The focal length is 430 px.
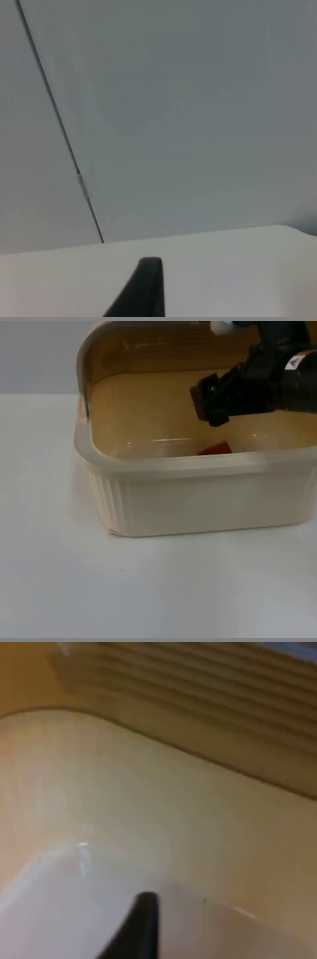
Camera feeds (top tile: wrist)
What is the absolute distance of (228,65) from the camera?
0.43 metres

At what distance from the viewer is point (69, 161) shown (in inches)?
20.38

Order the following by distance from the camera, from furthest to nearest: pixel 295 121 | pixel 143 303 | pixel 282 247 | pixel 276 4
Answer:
pixel 282 247, pixel 295 121, pixel 276 4, pixel 143 303

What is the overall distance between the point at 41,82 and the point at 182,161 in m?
0.19

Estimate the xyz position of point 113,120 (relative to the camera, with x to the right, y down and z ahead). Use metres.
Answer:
(-0.049, -0.042, 0.476)

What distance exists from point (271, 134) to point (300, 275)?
19.6 cm

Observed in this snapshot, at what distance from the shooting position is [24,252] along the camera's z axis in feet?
2.09

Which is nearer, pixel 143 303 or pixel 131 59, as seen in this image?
pixel 143 303

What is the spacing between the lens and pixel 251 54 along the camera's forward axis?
16.74 inches

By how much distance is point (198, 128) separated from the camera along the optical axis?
0.49 m

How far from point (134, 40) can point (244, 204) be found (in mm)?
286

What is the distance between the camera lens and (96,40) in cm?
41.0

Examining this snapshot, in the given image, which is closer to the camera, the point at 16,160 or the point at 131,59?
the point at 131,59

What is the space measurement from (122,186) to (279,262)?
9.29 inches

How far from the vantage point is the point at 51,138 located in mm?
493

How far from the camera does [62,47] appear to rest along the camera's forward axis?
0.41 m

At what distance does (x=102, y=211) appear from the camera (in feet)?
1.92

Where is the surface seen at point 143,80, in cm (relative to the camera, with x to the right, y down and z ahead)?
(-1.6, -8.0, 44.1)

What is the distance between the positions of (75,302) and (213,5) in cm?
40.2

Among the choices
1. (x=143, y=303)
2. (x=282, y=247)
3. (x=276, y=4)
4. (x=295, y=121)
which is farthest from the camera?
(x=282, y=247)

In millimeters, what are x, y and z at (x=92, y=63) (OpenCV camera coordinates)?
(-65, -93, 427)

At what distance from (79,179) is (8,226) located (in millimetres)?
139

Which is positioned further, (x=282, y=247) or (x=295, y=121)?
(x=282, y=247)
